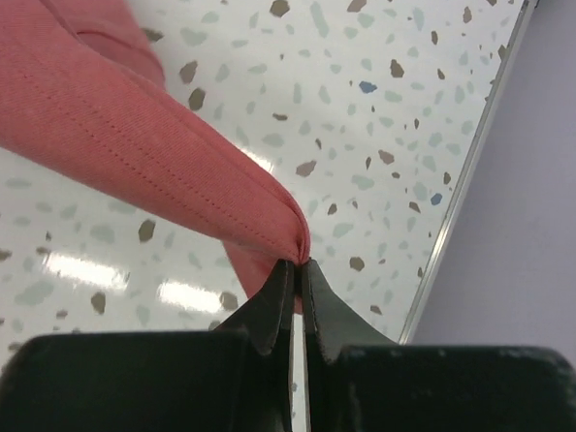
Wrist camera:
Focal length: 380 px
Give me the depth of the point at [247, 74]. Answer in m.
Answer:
0.340 m.
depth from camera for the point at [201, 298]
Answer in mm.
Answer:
350 mm.
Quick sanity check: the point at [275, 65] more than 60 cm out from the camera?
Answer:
No.
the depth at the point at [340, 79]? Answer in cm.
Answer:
36.9 cm.
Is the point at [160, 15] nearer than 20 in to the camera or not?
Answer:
Yes.
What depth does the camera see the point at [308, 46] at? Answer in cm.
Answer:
35.5 cm.
